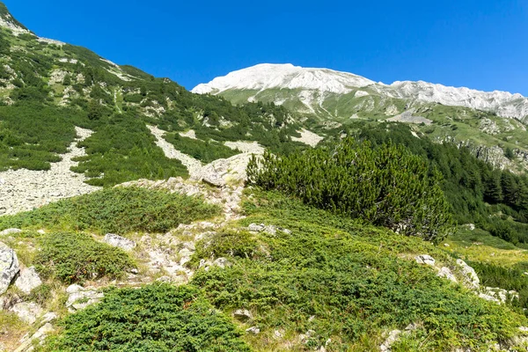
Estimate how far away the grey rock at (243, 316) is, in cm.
607.0
